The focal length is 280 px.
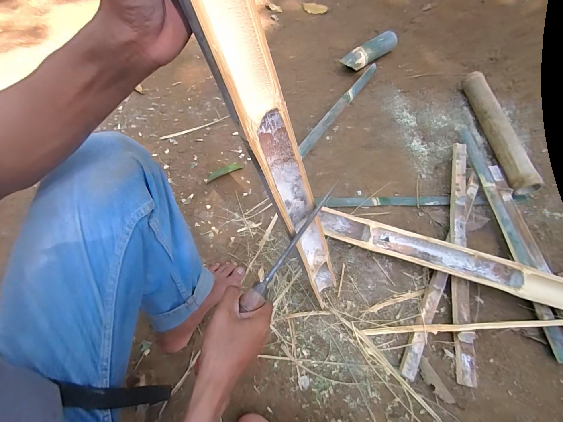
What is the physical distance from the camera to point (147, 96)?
106.9cm

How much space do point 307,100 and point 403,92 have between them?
0.38 metres

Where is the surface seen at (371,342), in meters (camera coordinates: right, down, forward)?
(0.201, 0.294, 0.626)

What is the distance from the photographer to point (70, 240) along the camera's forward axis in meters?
0.33

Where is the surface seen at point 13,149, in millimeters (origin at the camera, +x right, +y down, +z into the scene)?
(-248, -57, 259)

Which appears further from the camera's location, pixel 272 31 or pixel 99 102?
pixel 272 31

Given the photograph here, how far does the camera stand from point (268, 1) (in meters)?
1.45

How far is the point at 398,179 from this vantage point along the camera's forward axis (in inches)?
34.27

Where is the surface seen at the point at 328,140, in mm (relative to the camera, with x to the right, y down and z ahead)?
(159, -239, 952)

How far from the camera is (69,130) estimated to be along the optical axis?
0.26 meters

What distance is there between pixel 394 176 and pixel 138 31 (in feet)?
2.66

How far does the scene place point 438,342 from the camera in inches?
24.83

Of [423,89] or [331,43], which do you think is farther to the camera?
[331,43]

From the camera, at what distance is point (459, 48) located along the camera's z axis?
1213mm

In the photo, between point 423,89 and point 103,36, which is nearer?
point 103,36

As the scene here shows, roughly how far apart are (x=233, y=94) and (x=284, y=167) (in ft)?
0.48

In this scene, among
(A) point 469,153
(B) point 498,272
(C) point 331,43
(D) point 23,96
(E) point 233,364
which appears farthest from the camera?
(C) point 331,43

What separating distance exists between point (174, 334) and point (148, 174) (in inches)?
15.27

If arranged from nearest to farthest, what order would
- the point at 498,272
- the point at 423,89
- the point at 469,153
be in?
the point at 498,272 < the point at 469,153 < the point at 423,89

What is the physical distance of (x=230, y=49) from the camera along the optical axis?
0.28 metres

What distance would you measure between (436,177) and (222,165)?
677mm

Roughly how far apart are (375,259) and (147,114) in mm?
912

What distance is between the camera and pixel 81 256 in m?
0.33
